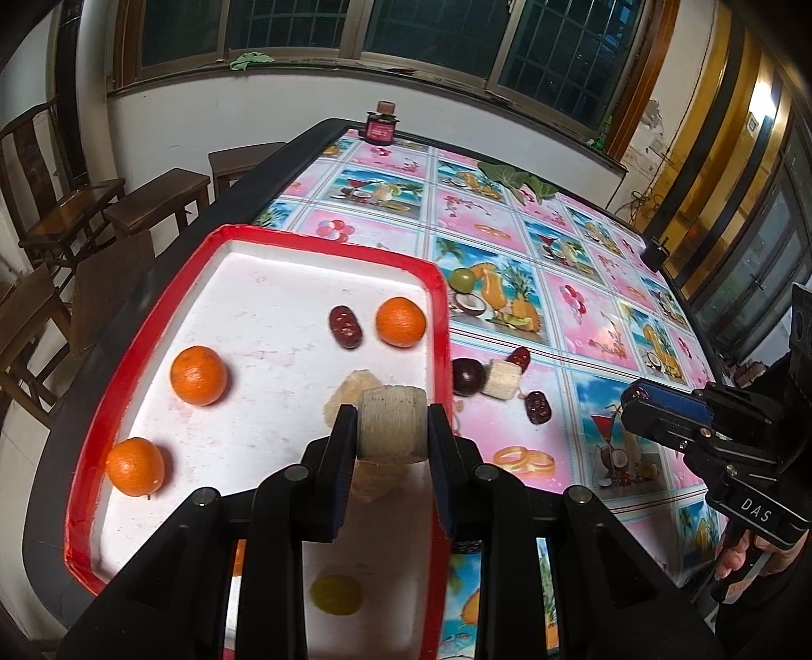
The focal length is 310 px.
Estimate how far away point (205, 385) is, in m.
0.155
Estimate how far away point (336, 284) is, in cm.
26.3
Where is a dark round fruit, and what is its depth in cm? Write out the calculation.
Pixel: (469, 372)
Edge pixels: (468, 358), (468, 396)
Apparent size = 396 - 358 = 38 px
Physical size ≈ 2.7 cm
Depth = focal length × physical size / apparent size = 310 × 2.7 / 38 = 22.0 cm
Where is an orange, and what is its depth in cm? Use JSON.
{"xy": [198, 376], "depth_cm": 15.3}
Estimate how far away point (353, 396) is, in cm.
16.2
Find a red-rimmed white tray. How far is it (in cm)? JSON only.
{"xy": [255, 294], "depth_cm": 23.7}
